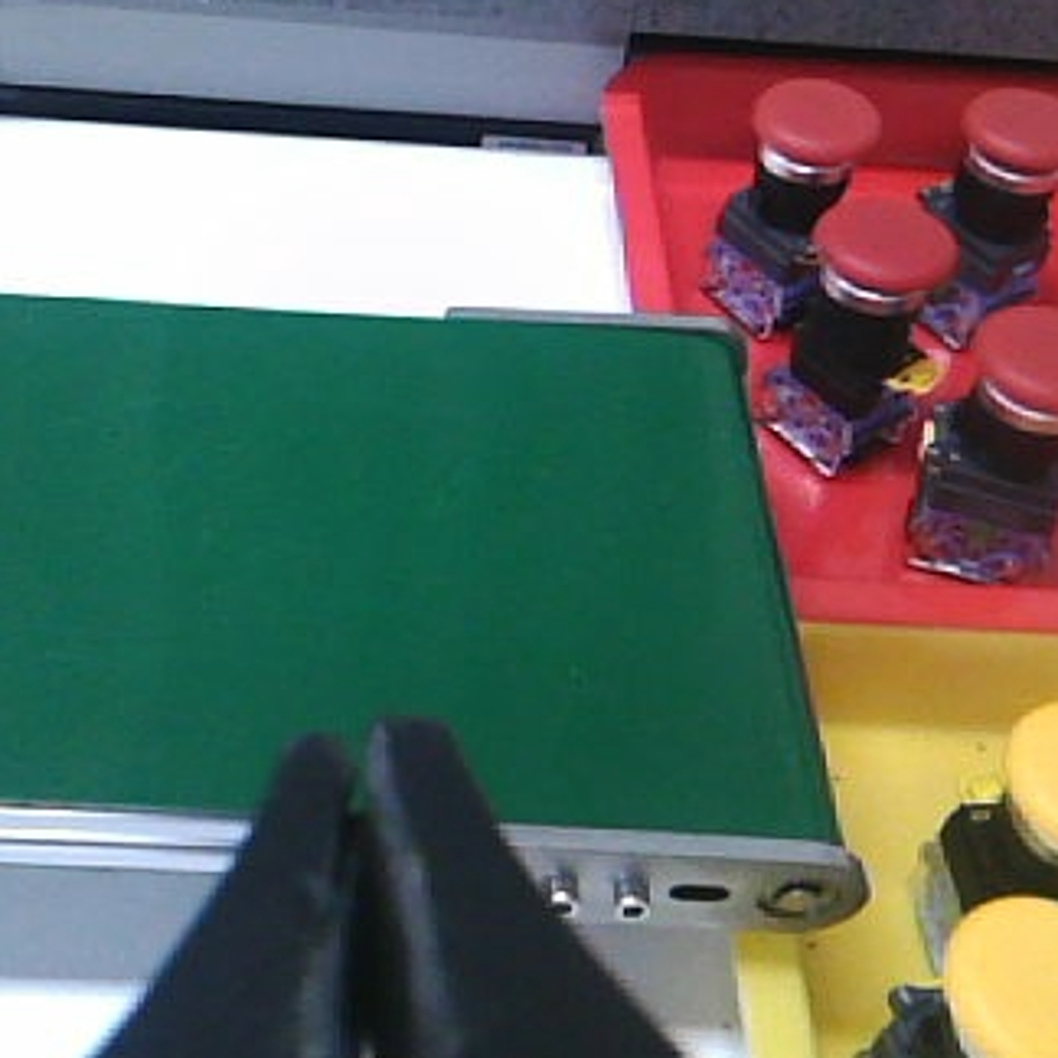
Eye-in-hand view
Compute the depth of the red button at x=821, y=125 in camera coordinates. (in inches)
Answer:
18.7
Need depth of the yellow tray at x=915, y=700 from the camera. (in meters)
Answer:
0.414
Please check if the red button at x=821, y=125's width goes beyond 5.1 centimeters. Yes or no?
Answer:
No
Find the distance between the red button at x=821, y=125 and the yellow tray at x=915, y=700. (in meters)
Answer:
0.170
